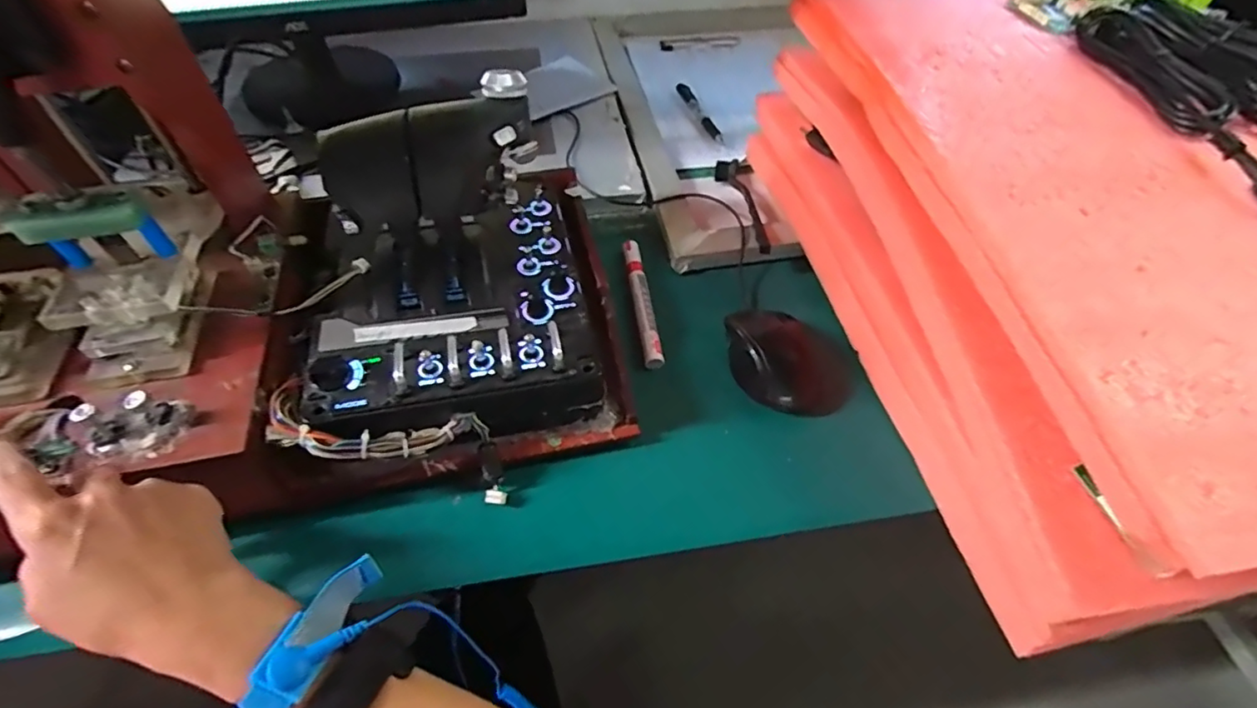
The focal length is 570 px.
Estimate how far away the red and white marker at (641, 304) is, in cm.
49.2
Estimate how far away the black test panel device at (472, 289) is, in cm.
39.9
